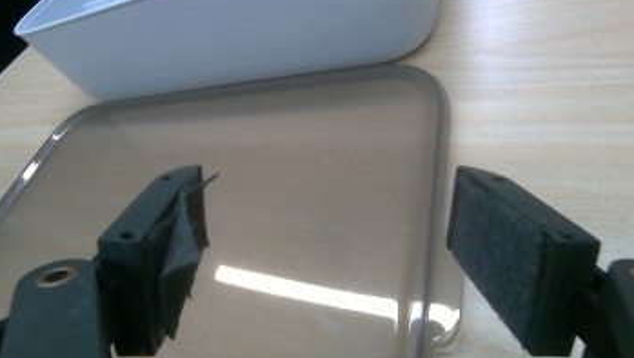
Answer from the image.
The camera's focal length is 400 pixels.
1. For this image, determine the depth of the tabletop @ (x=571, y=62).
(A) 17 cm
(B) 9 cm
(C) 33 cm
A
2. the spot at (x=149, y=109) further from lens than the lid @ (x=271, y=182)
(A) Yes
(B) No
A
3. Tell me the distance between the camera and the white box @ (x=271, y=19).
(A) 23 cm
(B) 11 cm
A
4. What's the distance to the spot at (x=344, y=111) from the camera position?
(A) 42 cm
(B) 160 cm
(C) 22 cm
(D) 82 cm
C
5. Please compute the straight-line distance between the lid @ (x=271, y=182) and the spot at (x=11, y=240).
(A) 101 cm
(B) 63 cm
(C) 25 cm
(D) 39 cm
C
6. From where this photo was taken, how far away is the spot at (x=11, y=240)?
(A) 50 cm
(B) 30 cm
B
